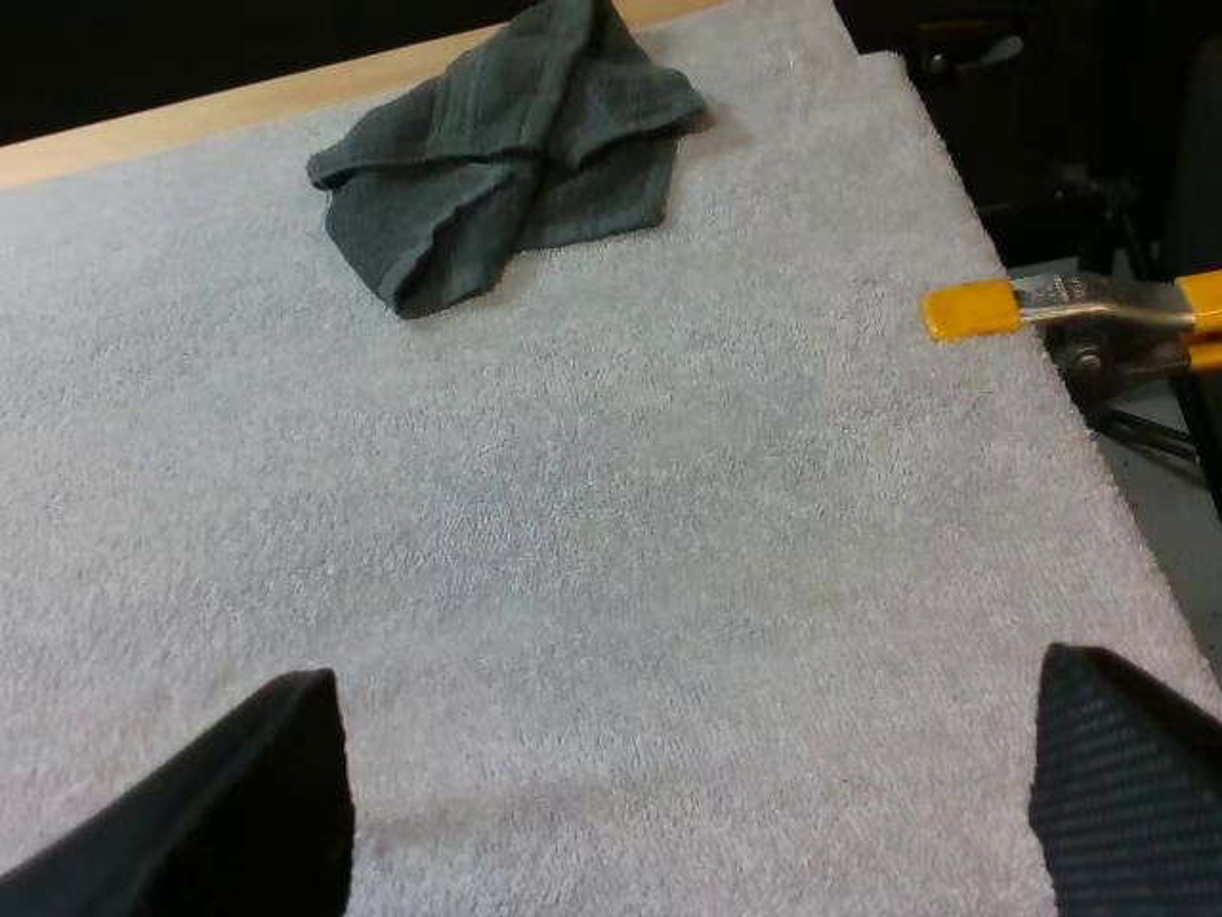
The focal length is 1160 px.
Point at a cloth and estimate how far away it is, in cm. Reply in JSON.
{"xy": [537, 144], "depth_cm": 56.0}
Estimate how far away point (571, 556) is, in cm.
42.6
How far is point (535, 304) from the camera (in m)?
0.524
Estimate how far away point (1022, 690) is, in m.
0.360
